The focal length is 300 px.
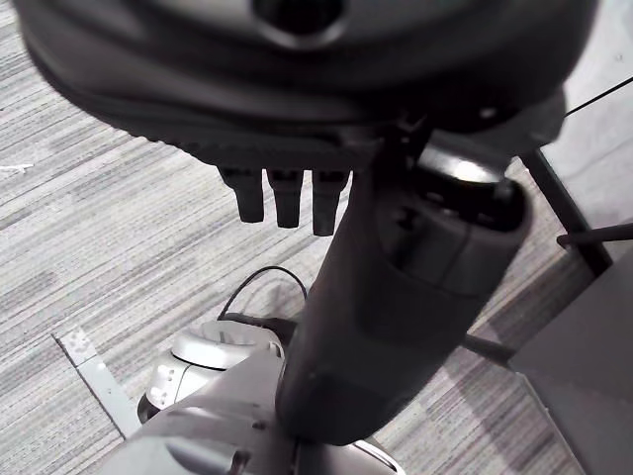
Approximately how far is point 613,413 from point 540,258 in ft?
1.752

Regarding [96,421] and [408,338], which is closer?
[408,338]

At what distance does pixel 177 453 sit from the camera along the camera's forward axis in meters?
0.113

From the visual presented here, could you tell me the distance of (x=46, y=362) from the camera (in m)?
0.533

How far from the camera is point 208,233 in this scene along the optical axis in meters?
0.583

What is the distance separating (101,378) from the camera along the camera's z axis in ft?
1.798

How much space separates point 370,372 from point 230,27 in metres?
0.085

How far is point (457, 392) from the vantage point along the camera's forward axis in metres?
0.632

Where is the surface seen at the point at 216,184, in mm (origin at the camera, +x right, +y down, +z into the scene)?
(-202, -128, 599)

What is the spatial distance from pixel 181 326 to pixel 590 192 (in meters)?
0.920

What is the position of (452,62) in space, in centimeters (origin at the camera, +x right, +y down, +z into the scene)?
(2.0, -2.7, 4.4)

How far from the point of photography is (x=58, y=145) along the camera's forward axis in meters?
0.562

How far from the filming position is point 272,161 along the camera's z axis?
7.1 cm

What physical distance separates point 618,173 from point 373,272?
824 mm

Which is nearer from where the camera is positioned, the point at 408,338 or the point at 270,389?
the point at 408,338

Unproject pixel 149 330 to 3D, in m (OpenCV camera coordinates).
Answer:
(-0.309, 0.150, 0.554)

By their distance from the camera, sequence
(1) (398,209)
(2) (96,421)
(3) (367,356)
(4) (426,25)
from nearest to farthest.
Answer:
(4) (426,25), (1) (398,209), (3) (367,356), (2) (96,421)

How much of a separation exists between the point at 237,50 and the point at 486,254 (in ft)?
0.186

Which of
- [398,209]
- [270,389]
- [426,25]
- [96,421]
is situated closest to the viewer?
[426,25]

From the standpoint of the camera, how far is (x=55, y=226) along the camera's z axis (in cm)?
54.7

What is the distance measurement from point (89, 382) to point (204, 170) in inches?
17.49

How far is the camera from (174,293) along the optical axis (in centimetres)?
56.5

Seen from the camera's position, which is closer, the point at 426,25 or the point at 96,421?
the point at 426,25
